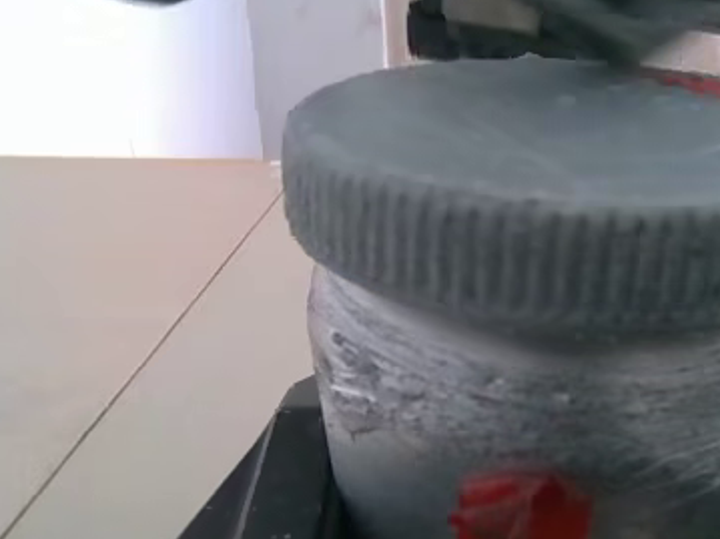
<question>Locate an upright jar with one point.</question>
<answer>(560, 497)</answer>
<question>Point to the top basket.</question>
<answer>Not in the image.</answer>
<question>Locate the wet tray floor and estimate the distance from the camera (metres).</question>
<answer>Not found.</answer>
